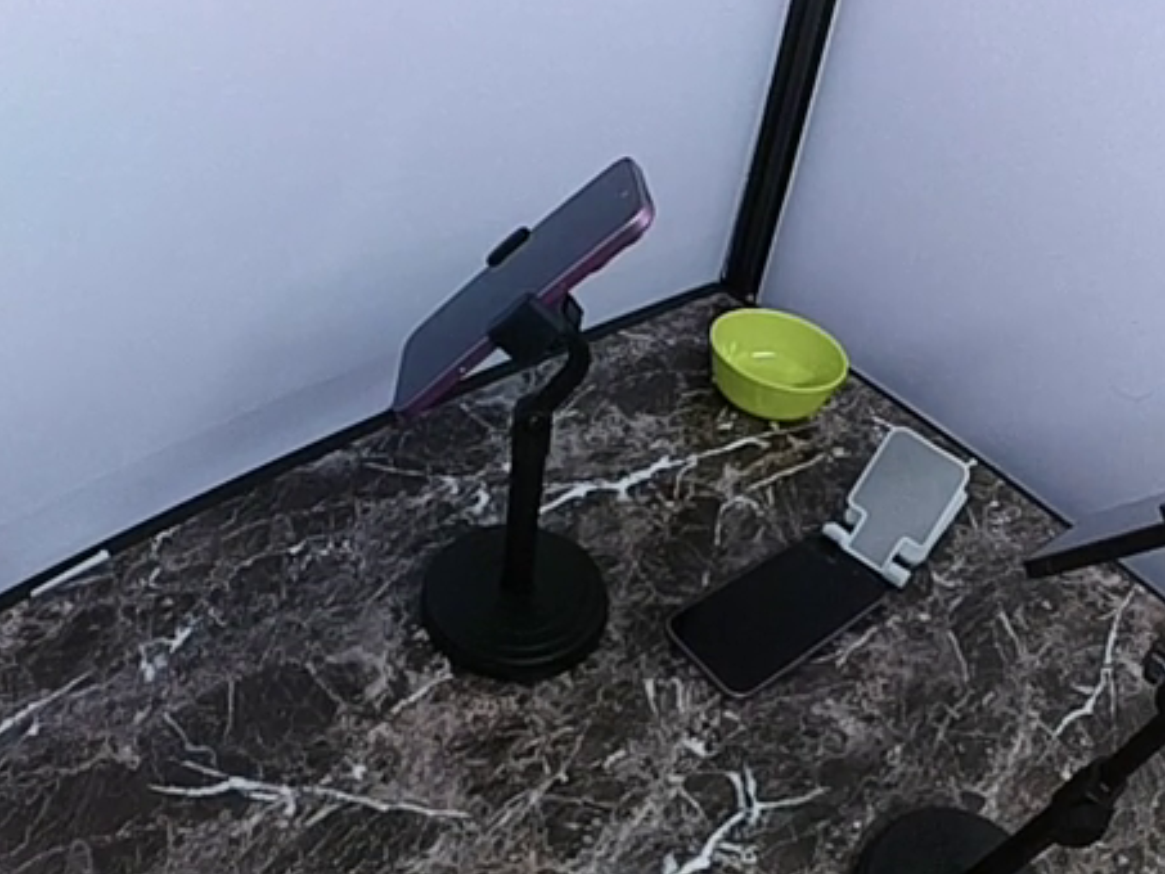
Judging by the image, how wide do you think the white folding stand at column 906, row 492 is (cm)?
7.0cm.

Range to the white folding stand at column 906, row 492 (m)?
0.584m.

